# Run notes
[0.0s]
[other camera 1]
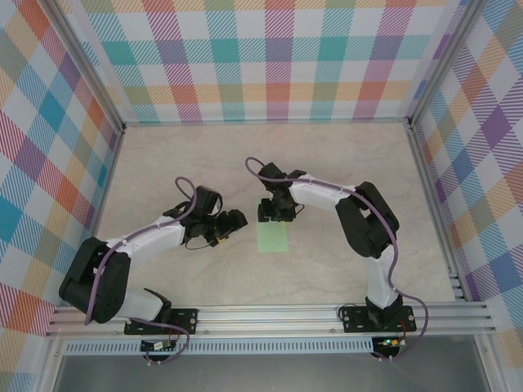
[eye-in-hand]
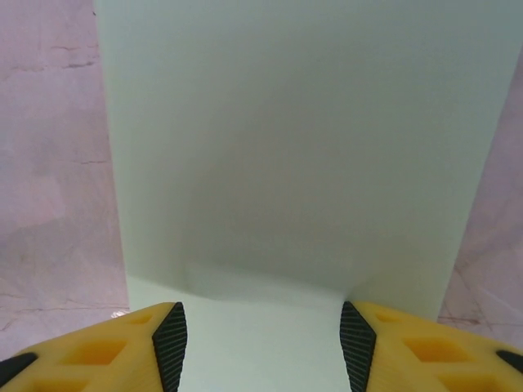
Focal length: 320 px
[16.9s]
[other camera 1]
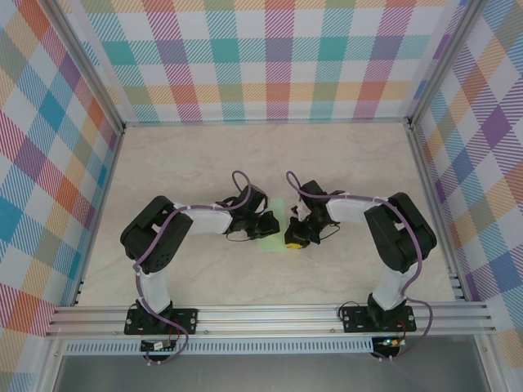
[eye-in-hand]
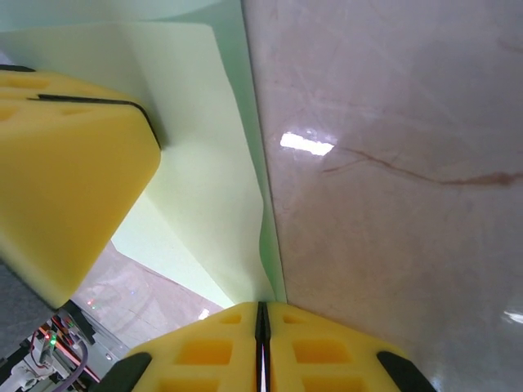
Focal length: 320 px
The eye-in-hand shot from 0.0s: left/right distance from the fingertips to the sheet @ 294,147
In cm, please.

right 0.8 cm

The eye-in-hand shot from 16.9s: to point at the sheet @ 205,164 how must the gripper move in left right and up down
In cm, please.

left 1.4 cm; up 4.6 cm

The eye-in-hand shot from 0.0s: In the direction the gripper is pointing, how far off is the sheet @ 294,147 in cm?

1.0 cm

